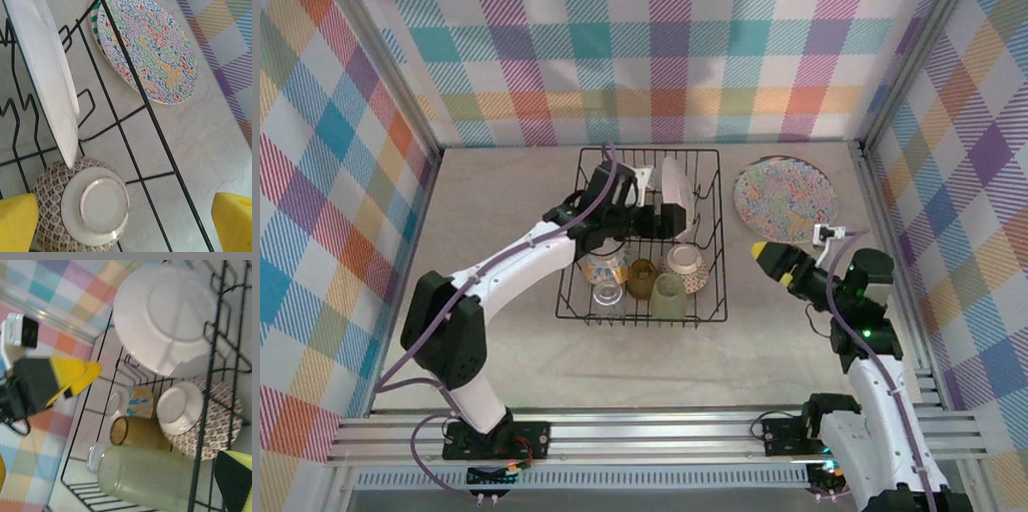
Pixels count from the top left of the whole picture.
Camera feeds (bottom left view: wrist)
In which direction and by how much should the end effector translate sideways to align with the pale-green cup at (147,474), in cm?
Right by 4.6 cm

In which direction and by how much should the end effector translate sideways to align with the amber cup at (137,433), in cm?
Right by 4.5 cm

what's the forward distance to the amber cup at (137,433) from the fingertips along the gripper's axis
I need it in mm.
188 mm

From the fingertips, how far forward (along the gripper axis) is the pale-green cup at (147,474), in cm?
10.8 cm

